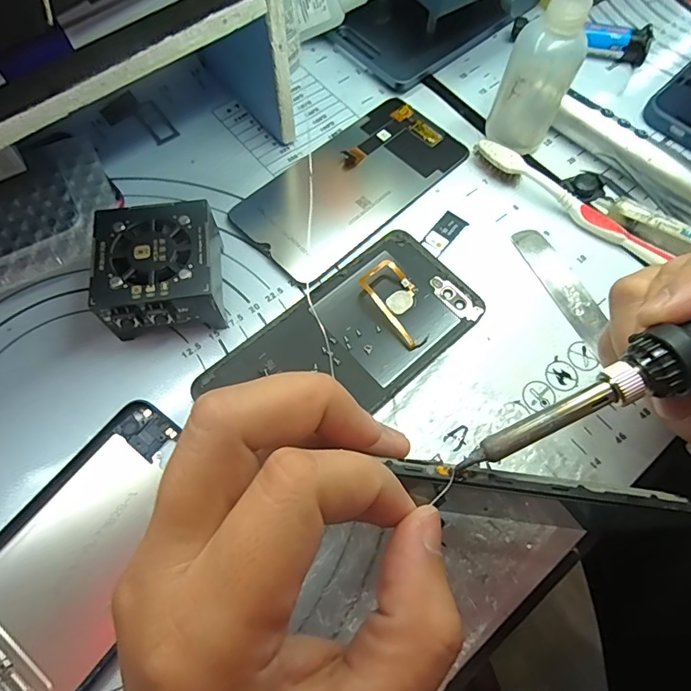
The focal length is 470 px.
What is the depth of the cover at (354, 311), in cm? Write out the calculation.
Endpoints: (192, 397), (410, 235)
Actual size ≈ 14.3 cm
Size in the image = √((410 - 192)² + (397 - 235)²) = 272 px
Distance from the camera = focal length × actual size / size in the image = 470 × 14.3 / 272 = 24.7 cm
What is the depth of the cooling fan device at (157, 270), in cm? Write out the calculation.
Endpoints: (133, 206), (133, 339)
Actual size ≈ 6.8 cm
Size in the image = 339 - 206 = 133 px
Distance from the camera = focal length × actual size / size in the image = 470 × 6.8 / 133 = 24.0 cm
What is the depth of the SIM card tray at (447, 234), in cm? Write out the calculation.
Endpoints: (459, 216), (427, 250)
Actual size ≈ 2.7 cm
Size in the image = √((459 - 427)² + (250 - 216)²) = 47 px
Distance from the camera = focal length × actual size / size in the image = 470 × 2.7 / 47 = 27.0 cm
